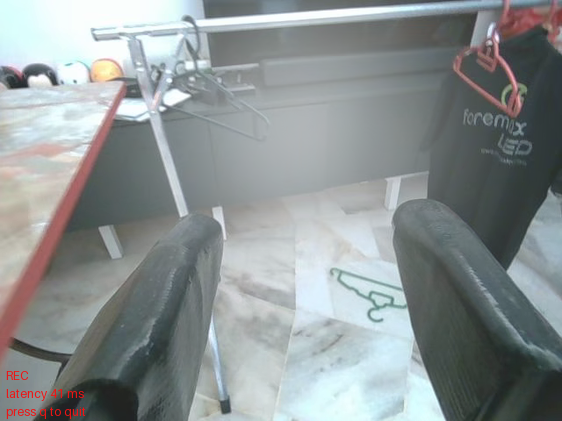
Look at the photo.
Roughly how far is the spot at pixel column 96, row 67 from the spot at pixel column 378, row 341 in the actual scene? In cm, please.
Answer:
119.7 cm
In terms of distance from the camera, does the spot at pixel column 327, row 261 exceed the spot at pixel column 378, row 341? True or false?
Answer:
true
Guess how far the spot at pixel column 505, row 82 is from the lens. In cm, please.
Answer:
74.7 cm
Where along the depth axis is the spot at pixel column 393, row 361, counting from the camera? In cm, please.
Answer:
95.8 cm
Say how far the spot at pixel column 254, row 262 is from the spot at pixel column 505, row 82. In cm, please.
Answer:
90.4 cm
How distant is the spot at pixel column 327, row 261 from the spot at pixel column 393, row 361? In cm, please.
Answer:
41.1 cm
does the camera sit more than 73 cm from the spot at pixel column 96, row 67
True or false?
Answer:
true
